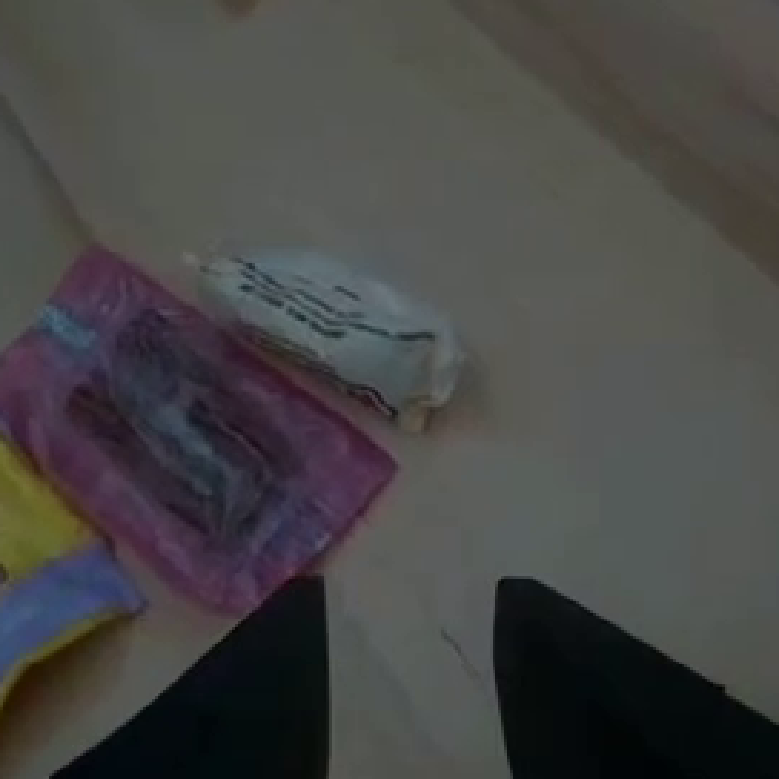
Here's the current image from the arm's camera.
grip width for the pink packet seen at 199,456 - 5 centimetres.
